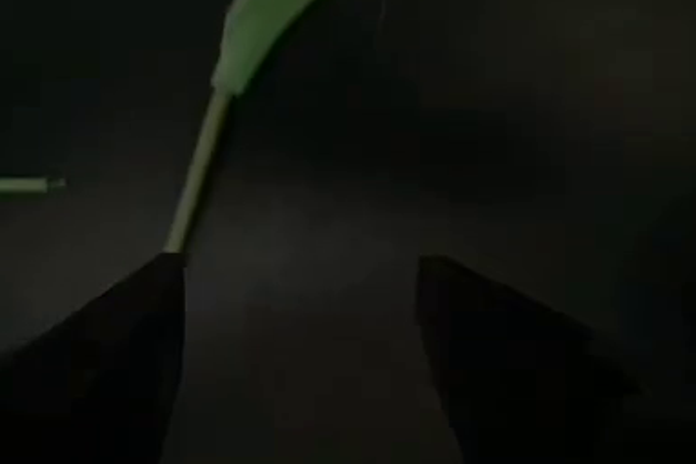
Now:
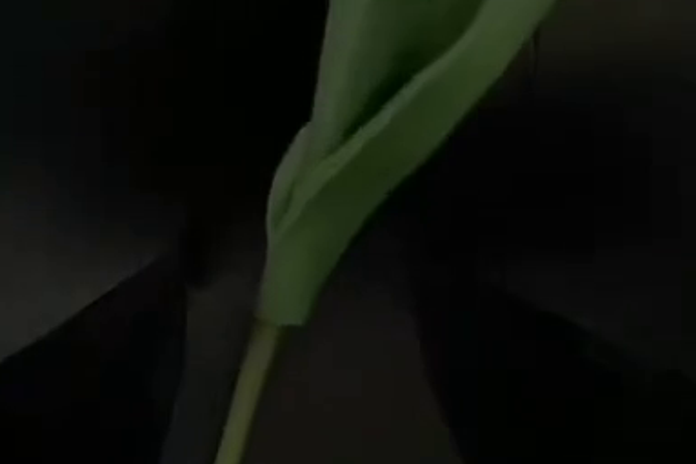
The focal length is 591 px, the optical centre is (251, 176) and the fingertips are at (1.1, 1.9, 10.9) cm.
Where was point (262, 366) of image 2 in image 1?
[218, 115]
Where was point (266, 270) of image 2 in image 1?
[220, 59]
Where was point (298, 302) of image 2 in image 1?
[241, 74]
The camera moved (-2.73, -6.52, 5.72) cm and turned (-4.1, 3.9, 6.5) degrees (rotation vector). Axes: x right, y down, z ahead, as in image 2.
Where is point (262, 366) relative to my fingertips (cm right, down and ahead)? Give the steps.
Same point in image 1: (218, 115)
Lens distortion: small
Corrected for the turn = (218, 115) rotated by (4.1, -3.9, -6.5) degrees = (168, 78)
Disparity in y = 78 − 366 = -288 px
Pixels from centre = 78 − 176 = -98 px
Depth = (focal length × move down − pixels from centre × move ahead) / disparity = (591 × (-6.52) − (-98) × 5.72) / (-288) = (-3853.32 − (-560.56)) / (-288) = -3292.76 / (-288) = 11.4 cm
Right of the camera = (x − centre x) × depth / focal length = (262 − 251) × 11.4 / 591 = 0.2 cm
Down from the camera = (y − centre y) × depth / focal length = (366 − 176) × 11.4 / 591 = 3.7 cm
From the fingertips = (right, down, depth) − fingertips = (0.2, 3.7, 11.4) − (1.1, 1.9, 10.9) = (-0.9, 1.8, 0.5) cm
Between the fingers? no
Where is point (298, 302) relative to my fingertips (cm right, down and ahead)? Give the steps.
Same point in image 1: (241, 74)
Lens distortion: small
Corrected for the turn = (241, 74) rotated by (4.1, -3.9, -6.5) degrees = (186, 34)
Disparity in y = 34 − 302 = -268 px
Pixels from centre = 34 − 176 = -142 px
Depth = (focal length × move down − pixels from centre × move ahead) / disparity = (591 × (-6.52) − (-142) × 5.72) / (-268) = (-3853.32 − (-812.24)) / (-268) = -3041.08 / (-268) = 11.3 cm
Right of the camera = (x − centre x) × depth / focal length = (298 − 251) × 11.3 / 591 = 0.9 cm
Down from the camera = (y − centre y) × depth / focal length = (302 − 176) × 11.3 / 591 = 2.4 cm
From the fingertips = (right, down, depth) − fingertips = (0.9, 2.4, 11.3) − (1.1, 1.9, 10.9) = (-0.2, 0.5, 0.4) cm
Between the fingers? yes
